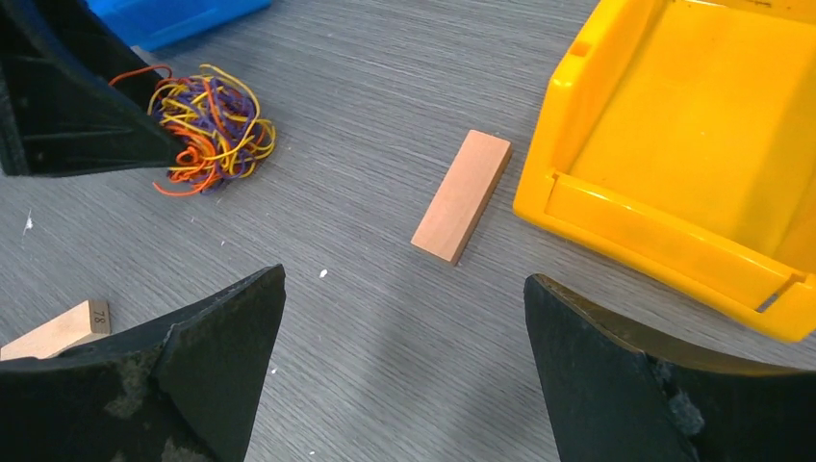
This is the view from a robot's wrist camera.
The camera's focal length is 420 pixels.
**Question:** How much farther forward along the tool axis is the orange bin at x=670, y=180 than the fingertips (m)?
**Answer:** 0.072 m

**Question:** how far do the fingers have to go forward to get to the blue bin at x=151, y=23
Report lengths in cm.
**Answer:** 24.7 cm

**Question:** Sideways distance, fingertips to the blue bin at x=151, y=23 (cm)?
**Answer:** 20.0 cm to the left

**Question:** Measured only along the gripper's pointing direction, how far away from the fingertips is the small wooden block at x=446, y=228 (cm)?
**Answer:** 6.2 cm

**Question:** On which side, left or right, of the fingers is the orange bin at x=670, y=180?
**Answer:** right

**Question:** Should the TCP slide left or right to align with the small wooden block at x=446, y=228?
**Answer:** right

